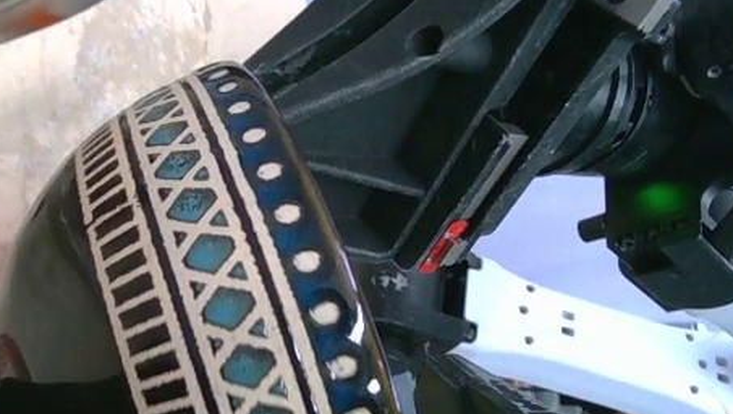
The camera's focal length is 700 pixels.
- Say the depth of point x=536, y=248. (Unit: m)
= 0.710
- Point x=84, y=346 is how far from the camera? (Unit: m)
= 0.096
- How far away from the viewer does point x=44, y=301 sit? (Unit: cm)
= 10.2
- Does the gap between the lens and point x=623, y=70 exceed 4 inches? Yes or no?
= yes
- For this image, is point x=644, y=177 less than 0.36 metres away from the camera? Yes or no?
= yes
